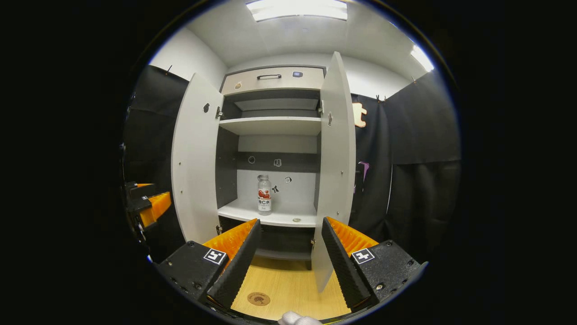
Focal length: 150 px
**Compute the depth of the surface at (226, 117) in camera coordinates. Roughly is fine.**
About 64 centimeters from the camera.

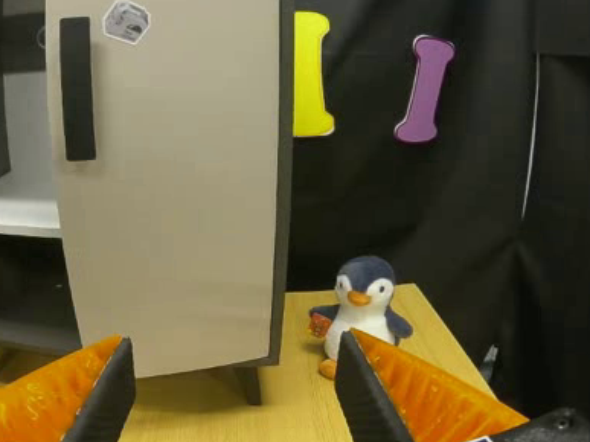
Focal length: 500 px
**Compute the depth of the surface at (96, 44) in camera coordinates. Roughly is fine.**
About 41 centimeters from the camera.

